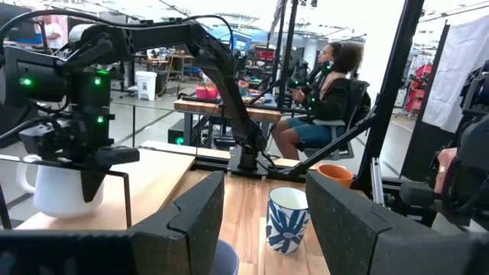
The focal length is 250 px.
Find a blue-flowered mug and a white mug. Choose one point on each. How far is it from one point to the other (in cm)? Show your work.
Blue-flowered mug: pixel (287, 210), depth ≈ 43.9 cm
White mug: pixel (59, 202), depth ≈ 38.7 cm
Gap in the image plane ≈ 36.9 cm
Depth gap = 43.9 - 38.7 = 5.2 cm
Distance = sqrt(gap in the image plane^2 + depth gap^2) = sqrt(36.9^2 + 5.2^2) = 37.3 cm
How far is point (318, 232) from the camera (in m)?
0.093
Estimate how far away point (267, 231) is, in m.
0.487
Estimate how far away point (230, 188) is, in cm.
69.5
